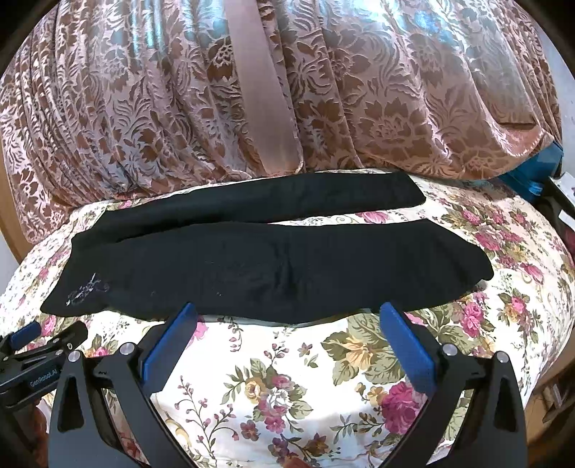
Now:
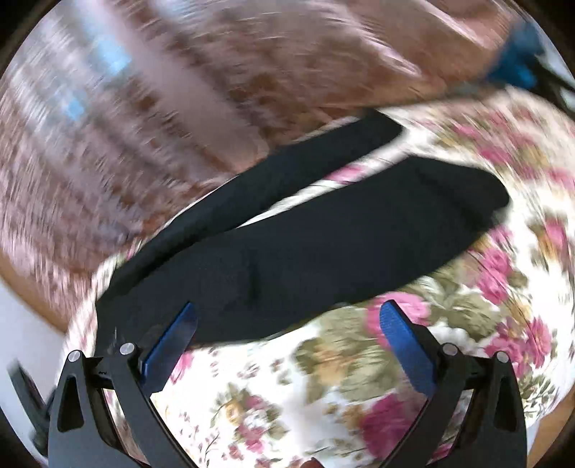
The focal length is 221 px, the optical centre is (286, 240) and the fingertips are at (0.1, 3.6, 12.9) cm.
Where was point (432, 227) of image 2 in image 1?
[435, 276]
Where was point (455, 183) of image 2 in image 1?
[456, 250]
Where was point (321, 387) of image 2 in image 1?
[349, 371]
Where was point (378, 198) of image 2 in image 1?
[398, 242]
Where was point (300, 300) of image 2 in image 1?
[331, 300]
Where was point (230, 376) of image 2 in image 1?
[254, 353]
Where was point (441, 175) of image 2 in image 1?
[447, 241]
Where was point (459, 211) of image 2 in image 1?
[456, 271]
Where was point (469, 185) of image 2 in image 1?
[466, 254]
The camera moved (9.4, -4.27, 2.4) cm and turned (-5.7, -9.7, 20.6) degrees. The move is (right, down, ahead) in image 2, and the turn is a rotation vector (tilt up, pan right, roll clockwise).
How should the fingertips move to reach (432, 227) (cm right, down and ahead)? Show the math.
Match in image 1: (435, 276)
Lens distortion: too large to triangulate
Depth ≈ 18.1 cm
Right of the camera ≈ 14.3 cm
Down from the camera ≈ -1.3 cm
Offset = (right, down, depth) − fingertips = (14.3, -1.3, 18.1) − (0.1, 3.6, 12.9) = (14.2, -4.9, 5.2) cm
If I closed now, would that point be between the fingertips? no
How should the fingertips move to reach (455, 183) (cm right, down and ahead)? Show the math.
Match in image 1: (456, 250)
Lens distortion: too large to triangulate
Depth ≈ 18.1 cm
Right of the camera ≈ 18.3 cm
Down from the camera ≈ -6.2 cm
Offset = (right, down, depth) − fingertips = (18.3, -6.2, 18.1) − (0.1, 3.6, 12.9) = (18.2, -9.8, 5.2) cm
If I closed now, would that point be between the fingertips? no
